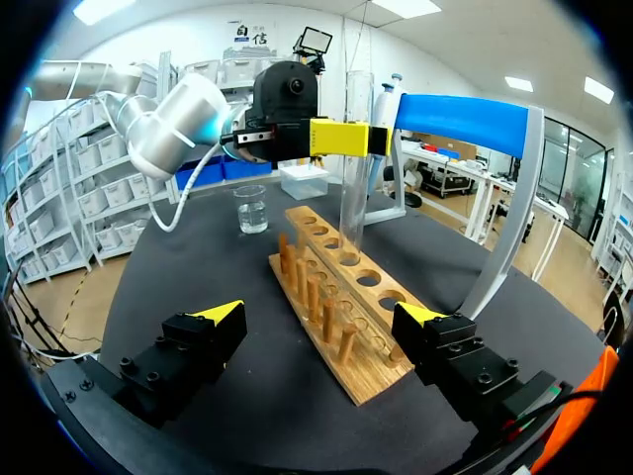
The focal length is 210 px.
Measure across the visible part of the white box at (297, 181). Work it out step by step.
Real size ≈ 13.6 cm
Opposite edges: (281, 184), (327, 178)
Size in pixels = √((327 − 281)² + (184 − 178)²) = 46 px
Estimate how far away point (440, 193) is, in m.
2.867
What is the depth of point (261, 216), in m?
0.396
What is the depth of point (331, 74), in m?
2.012
